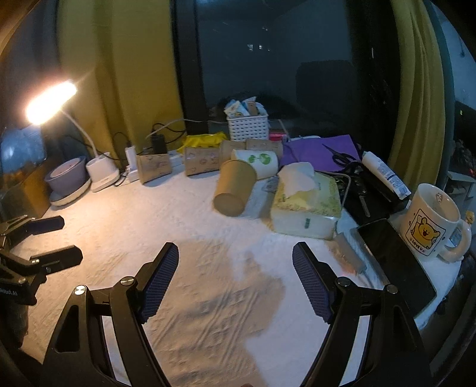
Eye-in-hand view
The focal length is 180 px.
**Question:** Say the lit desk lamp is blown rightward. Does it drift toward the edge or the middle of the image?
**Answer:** the middle

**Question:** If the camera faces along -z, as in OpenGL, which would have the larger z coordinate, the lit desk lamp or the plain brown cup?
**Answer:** the plain brown cup

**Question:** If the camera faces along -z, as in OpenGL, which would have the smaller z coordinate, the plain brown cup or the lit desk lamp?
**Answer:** the lit desk lamp

